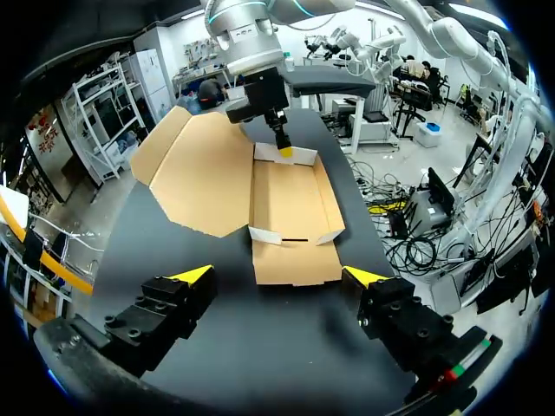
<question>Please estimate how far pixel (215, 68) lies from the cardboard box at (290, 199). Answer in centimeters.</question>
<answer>463.8</answer>
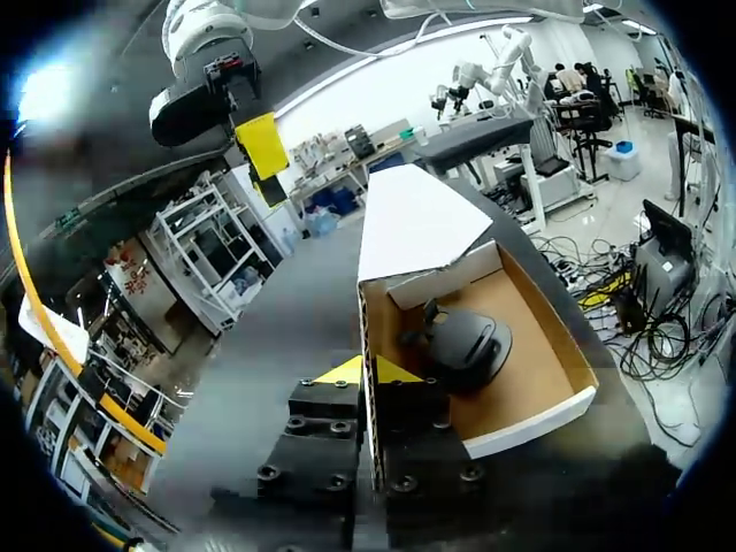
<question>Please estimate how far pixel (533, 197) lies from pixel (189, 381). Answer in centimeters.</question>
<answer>397.8</answer>
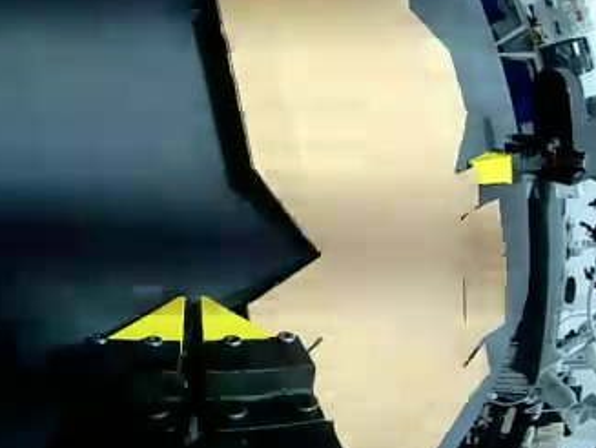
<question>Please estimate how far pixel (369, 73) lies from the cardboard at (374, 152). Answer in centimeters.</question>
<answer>4.5</answer>
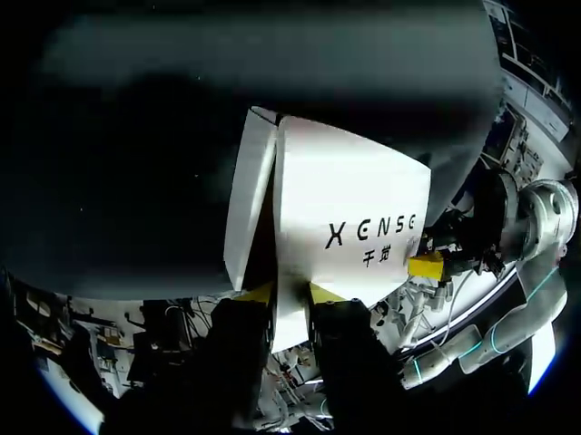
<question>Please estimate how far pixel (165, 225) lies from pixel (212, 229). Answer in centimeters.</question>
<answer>4.2</answer>
